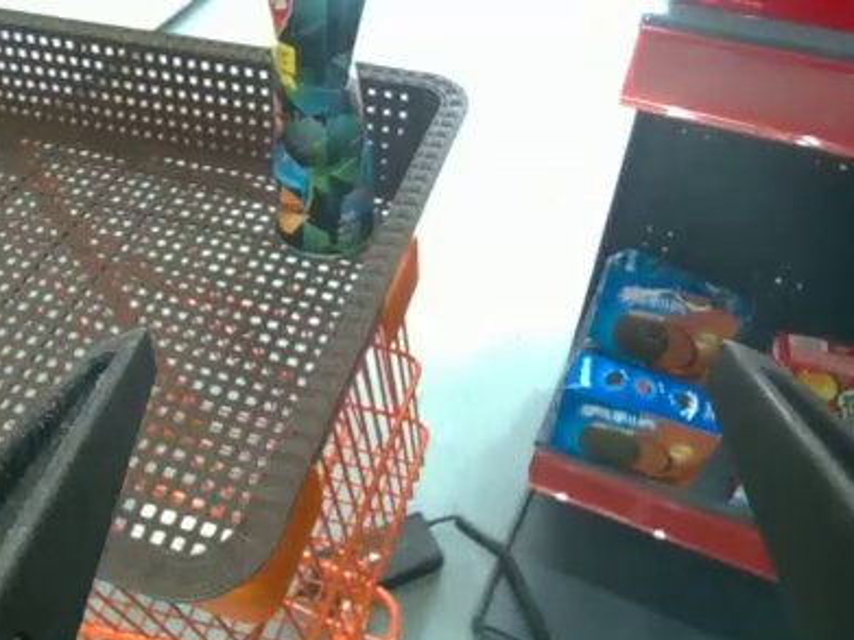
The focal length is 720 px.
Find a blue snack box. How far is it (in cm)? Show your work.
Position in the image: (638, 424)
Edges: (623, 470), (654, 374)
Apparent size = sqrt((654 - 623)^2 + (470 - 374)^2) = 101 px
Real size: about 9.3 cm
Depth = focal length * real size / apparent size = 720 * 9.3 / 101 = 66.3 cm
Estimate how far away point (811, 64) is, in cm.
34.2
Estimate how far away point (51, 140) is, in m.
0.526
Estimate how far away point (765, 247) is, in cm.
68.5
